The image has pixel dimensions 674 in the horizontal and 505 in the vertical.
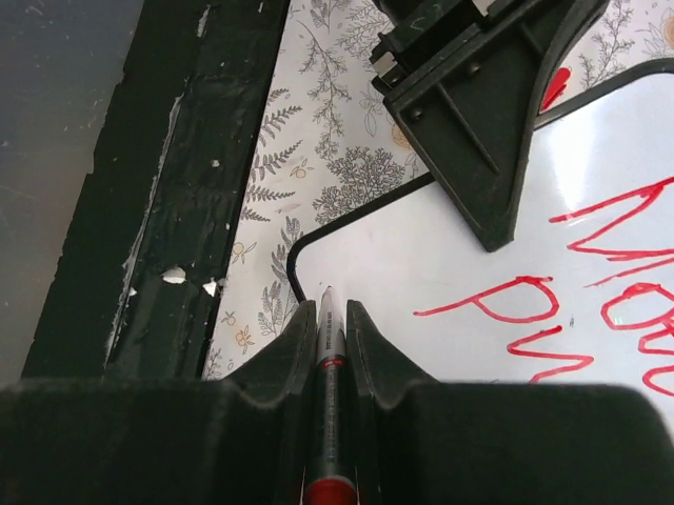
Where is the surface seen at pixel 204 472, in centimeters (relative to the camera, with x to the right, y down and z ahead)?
(-1.1, 1.8, 3.4)

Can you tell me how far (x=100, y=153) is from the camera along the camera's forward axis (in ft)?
1.043

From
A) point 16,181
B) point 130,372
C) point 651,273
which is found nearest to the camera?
point 651,273

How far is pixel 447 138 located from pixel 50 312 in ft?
0.942

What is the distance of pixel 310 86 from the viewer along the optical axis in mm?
331

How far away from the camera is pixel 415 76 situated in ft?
0.578

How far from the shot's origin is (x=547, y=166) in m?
0.183

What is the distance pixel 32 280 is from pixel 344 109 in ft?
0.868

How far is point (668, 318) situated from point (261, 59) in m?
0.324

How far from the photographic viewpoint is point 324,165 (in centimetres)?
31.4

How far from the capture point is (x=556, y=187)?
183mm

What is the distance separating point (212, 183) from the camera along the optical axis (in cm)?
31.4

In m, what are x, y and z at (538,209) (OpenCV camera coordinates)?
(0.091, -0.021, 0.187)

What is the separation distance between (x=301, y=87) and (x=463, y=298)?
220mm

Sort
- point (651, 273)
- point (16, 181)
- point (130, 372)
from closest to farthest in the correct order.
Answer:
point (651, 273)
point (130, 372)
point (16, 181)

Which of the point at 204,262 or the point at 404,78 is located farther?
the point at 204,262

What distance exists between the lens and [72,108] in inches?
12.90

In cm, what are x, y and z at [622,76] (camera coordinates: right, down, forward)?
(11.9, -7.5, 17.1)

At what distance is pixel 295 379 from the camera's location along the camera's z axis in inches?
3.24

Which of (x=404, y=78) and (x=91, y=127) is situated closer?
(x=404, y=78)

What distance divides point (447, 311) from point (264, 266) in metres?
0.140

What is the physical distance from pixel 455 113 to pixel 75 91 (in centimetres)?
31.3
